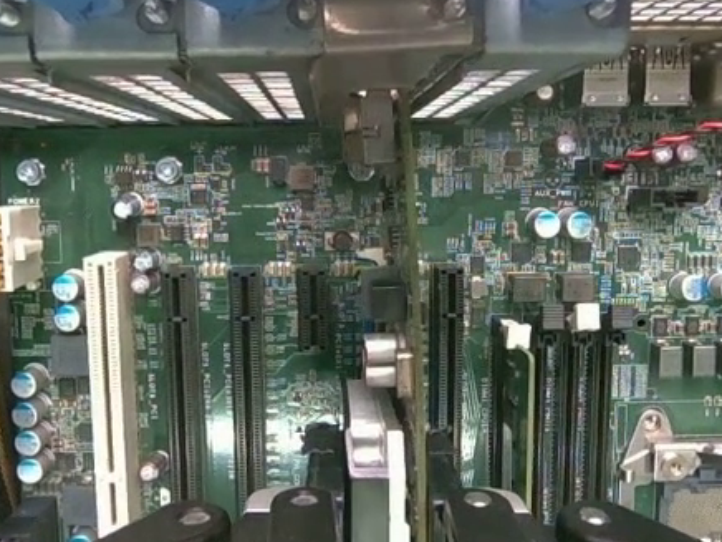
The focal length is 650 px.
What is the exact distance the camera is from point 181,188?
0.20 meters

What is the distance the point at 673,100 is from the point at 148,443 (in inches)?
7.38

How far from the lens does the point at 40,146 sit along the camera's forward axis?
193mm

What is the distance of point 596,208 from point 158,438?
155 millimetres

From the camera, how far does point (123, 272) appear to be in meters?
0.19

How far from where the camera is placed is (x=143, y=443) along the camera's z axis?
0.672 feet

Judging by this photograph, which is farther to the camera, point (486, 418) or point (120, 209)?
point (486, 418)

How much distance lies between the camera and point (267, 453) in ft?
0.68

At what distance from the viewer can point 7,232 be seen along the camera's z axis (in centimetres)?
17.3

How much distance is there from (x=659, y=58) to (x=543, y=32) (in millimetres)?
112

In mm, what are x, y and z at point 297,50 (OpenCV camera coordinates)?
(-9, -31, 90)

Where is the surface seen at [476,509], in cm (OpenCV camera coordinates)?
(1.9, 3.9, 10.7)

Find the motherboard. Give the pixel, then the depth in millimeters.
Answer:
(231, 209), 198 millimeters

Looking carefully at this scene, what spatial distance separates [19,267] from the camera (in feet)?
0.59

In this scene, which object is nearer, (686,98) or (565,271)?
(686,98)

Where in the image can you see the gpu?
(399, 333)

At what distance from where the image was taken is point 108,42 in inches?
3.42

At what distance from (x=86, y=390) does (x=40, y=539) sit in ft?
0.15

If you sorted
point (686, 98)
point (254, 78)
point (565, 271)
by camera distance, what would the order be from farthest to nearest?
point (565, 271), point (686, 98), point (254, 78)
